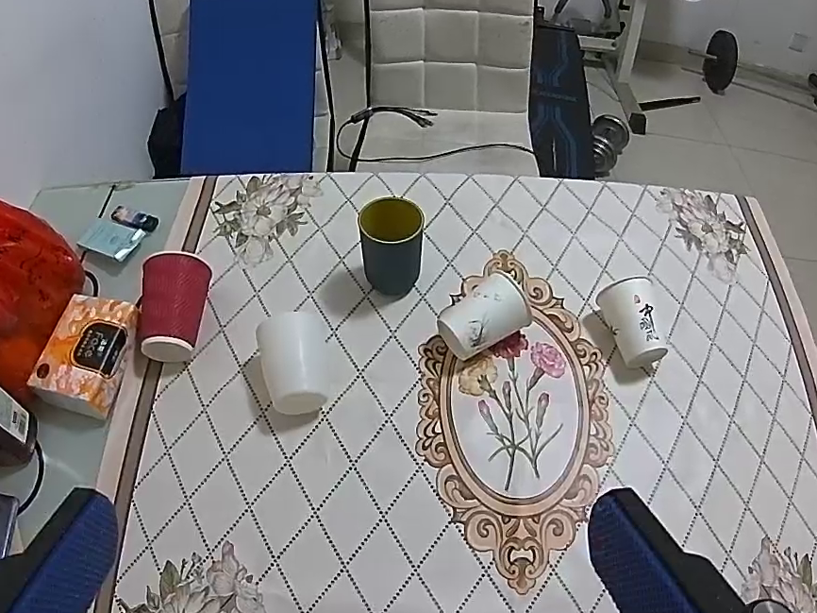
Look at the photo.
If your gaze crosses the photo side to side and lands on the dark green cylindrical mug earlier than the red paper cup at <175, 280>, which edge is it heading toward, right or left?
left
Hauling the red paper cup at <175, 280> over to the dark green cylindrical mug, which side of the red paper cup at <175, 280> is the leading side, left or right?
right
